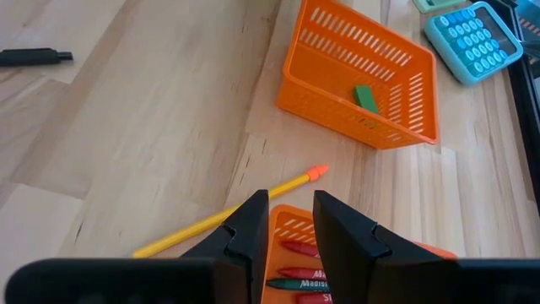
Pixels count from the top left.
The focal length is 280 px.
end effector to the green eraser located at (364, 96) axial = 206 mm
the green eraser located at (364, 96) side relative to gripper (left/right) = Right
